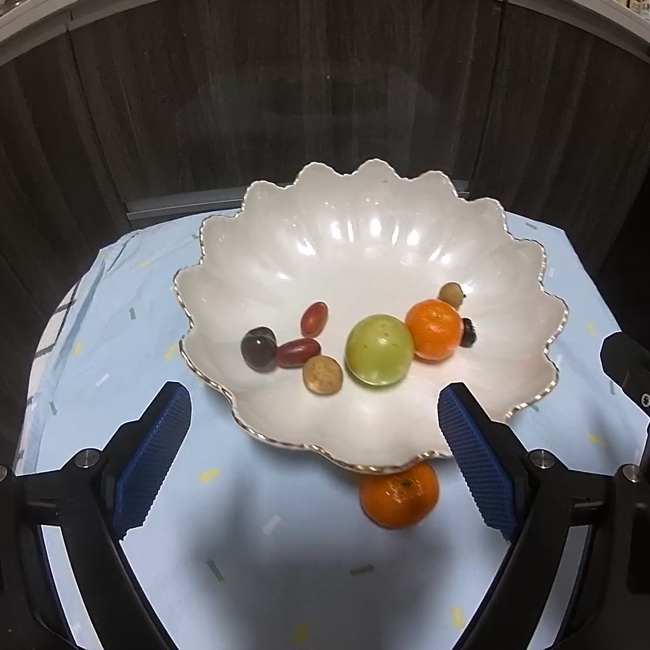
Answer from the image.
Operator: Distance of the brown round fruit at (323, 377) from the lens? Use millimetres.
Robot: about 233 millimetres
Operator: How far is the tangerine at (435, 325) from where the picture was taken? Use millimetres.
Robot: about 243 millimetres
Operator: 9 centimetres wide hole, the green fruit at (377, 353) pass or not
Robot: yes
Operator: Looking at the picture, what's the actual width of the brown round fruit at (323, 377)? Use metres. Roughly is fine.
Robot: about 0.03 metres
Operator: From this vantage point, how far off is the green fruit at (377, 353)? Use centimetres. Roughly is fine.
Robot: about 23 centimetres
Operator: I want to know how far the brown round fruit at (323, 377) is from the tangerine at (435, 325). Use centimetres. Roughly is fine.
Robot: about 9 centimetres
